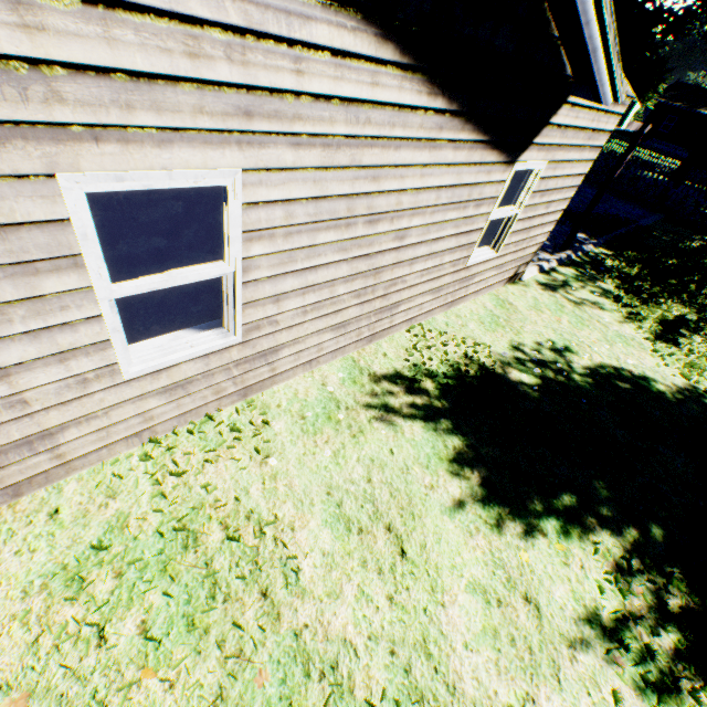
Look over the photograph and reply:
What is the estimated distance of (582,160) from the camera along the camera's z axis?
6.25 meters

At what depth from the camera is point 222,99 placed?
2105 mm

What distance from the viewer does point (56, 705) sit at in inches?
87.5

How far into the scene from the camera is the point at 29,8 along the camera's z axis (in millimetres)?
1456

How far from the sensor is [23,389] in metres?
2.42

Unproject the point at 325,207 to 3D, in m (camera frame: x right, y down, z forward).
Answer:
(-0.25, -1.30, 3.13)

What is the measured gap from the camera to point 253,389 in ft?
13.6

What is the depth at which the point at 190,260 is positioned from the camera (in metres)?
5.97

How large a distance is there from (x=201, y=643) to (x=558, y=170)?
298 inches

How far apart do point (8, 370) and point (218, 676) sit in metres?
2.51

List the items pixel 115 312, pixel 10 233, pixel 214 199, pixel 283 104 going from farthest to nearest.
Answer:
pixel 214 199, pixel 115 312, pixel 283 104, pixel 10 233

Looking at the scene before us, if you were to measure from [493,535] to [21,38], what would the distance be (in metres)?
4.78

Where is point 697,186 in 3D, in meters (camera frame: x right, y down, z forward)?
(23.83, -11.59, 24.48)

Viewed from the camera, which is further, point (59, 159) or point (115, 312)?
point (115, 312)

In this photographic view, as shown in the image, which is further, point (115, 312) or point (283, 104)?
point (115, 312)

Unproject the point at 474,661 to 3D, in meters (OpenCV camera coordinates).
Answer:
(0.97, 2.47, 2.84)

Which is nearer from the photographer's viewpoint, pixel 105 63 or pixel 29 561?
pixel 105 63

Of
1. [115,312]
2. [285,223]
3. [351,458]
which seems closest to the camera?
[115,312]

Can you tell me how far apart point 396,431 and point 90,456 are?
3108mm

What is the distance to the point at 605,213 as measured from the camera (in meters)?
14.5

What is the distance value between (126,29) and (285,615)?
3812 mm

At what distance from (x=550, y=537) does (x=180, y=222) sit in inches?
301

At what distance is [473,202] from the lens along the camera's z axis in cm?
473
